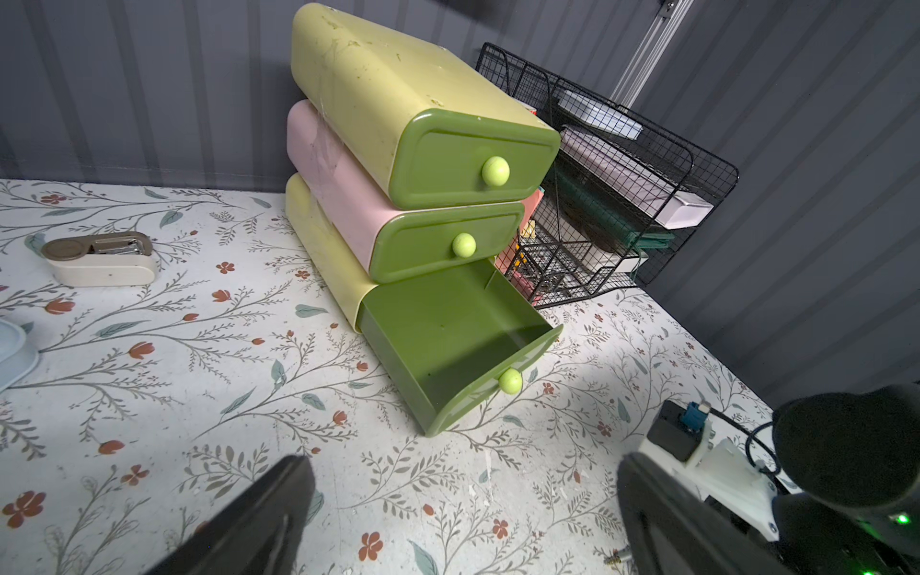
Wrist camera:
What side-to-side motion aligns the claw with the small stapler at (107, 258)? Round it. Answer in a sentence.
Lining my fingers up with the small stapler at (107, 258) takes a sideways move of 31 centimetres left.
Which direction and how far sideways to align the fingertips with the bottom drawer at (452, 328)? Round it. Answer in a sentence.
Relative to the jaws, the side-to-side position of the bottom drawer at (452, 328) is 1 centimetre left.
In gripper-forward terms, how far away is the small stapler at (107, 258) from the tips? Round it. Answer in a sentence.
The approach depth from the fingertips to the small stapler at (107, 258) is about 20 centimetres.
Teleop check — nudging the hand 20 centimetres forward, would it still be short of the bottom drawer at (452, 328)? (yes/no)
Yes.
